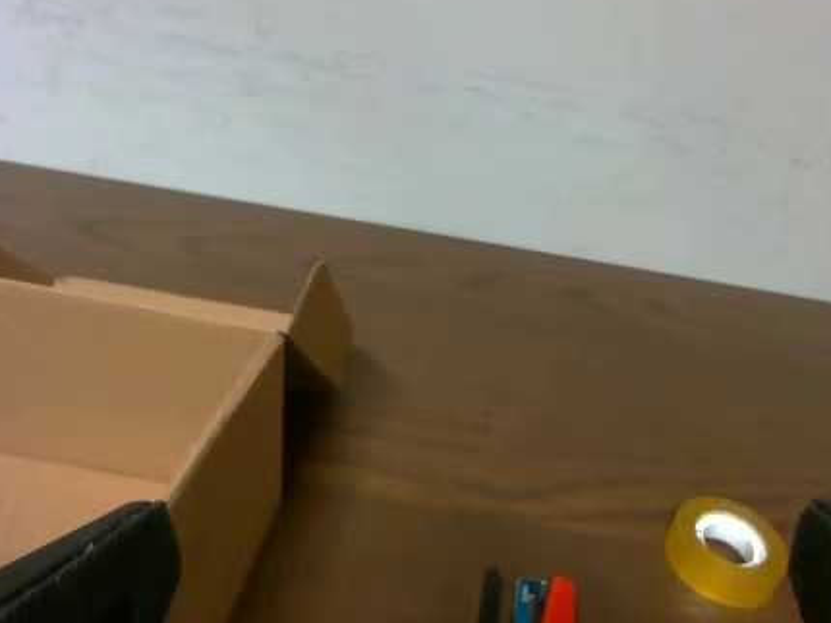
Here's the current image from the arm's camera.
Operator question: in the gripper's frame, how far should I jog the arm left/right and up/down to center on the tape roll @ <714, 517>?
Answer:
Right 12 cm, down 16 cm
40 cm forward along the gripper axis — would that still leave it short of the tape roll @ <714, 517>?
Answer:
No
